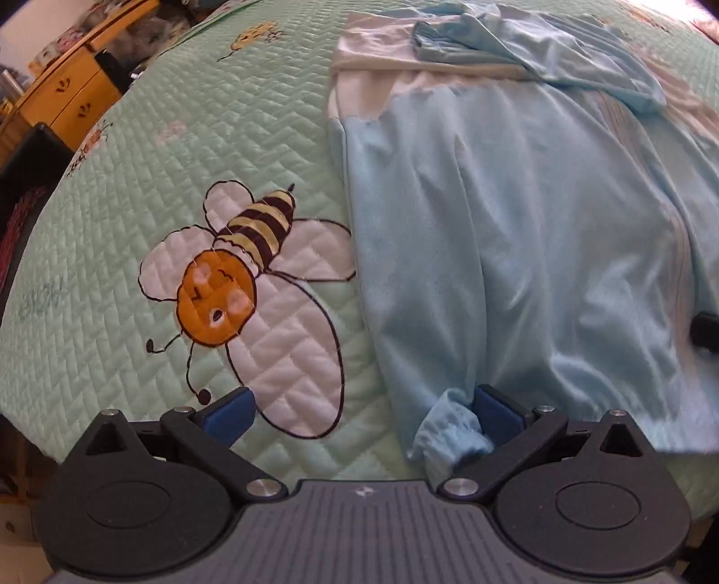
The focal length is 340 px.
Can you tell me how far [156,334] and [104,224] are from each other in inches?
9.97

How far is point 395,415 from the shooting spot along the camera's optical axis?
0.571ft

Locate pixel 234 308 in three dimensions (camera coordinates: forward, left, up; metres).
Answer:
(0.229, 0.092, 0.002)

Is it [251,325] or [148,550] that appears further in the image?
[251,325]

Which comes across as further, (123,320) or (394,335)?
(123,320)

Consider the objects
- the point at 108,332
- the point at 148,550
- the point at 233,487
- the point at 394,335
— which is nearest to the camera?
the point at 148,550

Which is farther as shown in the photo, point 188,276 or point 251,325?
point 188,276

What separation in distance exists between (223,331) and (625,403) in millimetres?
263

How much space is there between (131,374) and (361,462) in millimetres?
187

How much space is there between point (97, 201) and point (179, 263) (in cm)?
30.7

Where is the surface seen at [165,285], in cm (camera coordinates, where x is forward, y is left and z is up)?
(25.7, 17.3, 2.2)

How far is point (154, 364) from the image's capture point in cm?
21.5

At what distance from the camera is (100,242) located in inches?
12.62

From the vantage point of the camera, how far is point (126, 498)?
0.151 feet

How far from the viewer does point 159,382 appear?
0.676ft

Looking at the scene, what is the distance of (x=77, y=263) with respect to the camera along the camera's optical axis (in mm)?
306

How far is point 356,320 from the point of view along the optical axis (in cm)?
21.3

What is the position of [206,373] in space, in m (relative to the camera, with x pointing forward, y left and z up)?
(0.204, 0.104, -0.042)

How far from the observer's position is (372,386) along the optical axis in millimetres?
189

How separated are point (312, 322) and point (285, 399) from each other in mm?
53

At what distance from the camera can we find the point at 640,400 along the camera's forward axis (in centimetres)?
14.6

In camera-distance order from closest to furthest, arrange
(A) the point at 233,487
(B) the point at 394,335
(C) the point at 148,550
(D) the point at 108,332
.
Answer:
(C) the point at 148,550
(A) the point at 233,487
(B) the point at 394,335
(D) the point at 108,332

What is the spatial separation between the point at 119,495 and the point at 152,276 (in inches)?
10.84
